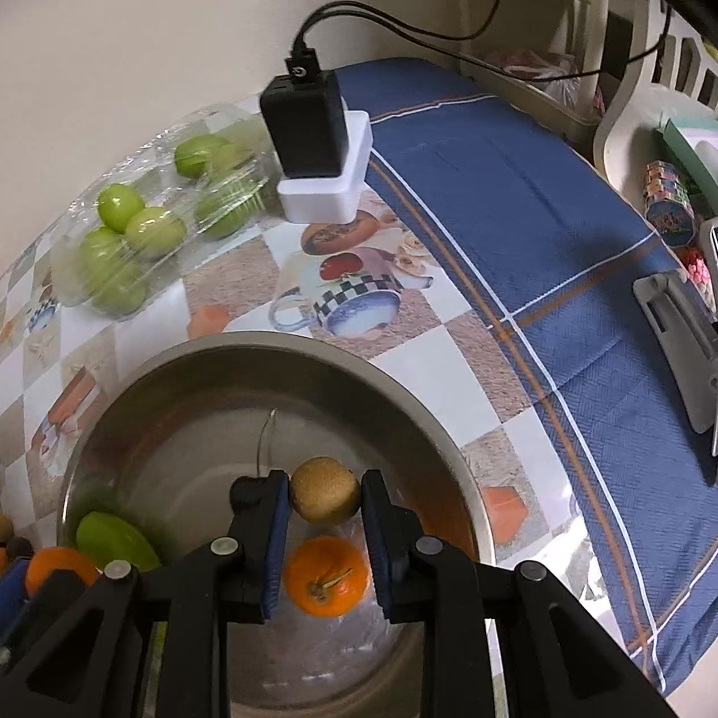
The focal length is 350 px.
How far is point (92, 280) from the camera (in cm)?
19.7
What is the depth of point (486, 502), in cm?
14.6
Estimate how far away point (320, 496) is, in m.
0.111
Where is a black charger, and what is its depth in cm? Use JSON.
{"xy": [308, 128], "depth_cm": 15.3}
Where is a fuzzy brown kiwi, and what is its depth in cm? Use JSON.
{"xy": [325, 490], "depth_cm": 11.2}
